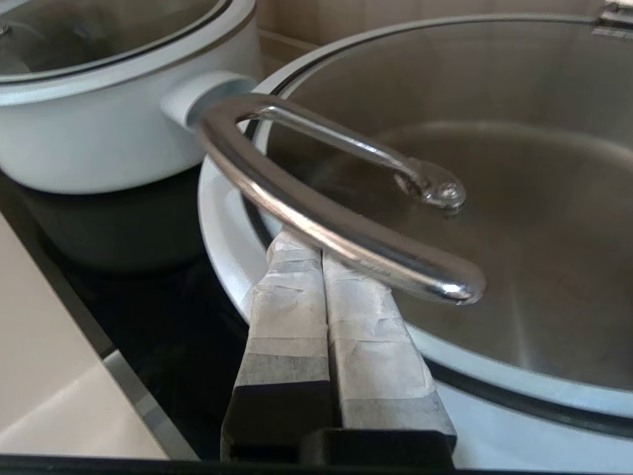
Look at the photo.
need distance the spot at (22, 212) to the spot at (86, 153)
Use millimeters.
Roughly 104 millimetres.

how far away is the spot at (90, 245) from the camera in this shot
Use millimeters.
Roughly 341 millimetres.

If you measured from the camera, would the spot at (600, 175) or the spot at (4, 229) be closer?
The spot at (600, 175).

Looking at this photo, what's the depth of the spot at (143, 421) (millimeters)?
Roughly 229 millimetres.

